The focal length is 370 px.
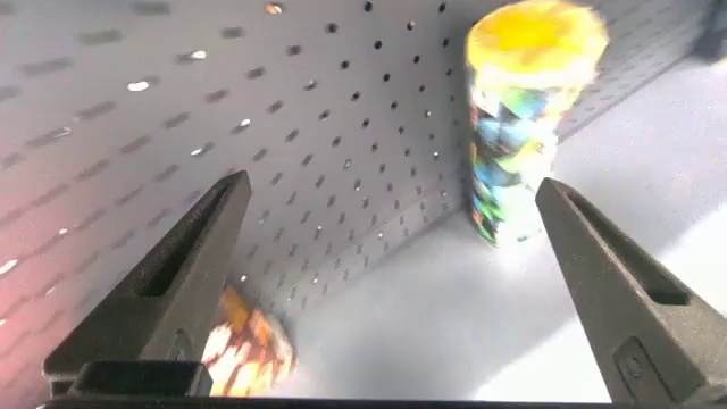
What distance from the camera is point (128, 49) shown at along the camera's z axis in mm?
170

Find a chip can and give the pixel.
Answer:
(523, 125)

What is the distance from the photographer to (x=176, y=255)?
0.090 m

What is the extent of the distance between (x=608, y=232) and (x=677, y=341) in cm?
3.4

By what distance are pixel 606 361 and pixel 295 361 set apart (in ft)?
1.017

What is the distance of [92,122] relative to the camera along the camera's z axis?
0.596ft

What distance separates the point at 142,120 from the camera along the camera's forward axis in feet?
0.634

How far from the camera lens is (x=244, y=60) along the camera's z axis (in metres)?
0.201

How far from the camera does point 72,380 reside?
0.207ft

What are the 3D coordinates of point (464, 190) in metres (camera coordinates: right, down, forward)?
(0.103, -0.022, 0.388)

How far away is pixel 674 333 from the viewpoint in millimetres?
70

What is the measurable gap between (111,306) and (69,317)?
232 mm

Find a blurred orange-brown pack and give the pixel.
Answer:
(244, 341)

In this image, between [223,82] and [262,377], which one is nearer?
[223,82]

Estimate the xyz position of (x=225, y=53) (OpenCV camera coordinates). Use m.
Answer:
(-0.072, -0.082, 0.194)

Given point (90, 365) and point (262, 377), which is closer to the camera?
point (90, 365)

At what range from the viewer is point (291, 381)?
344mm

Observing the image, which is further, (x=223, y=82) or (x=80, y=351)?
(x=223, y=82)
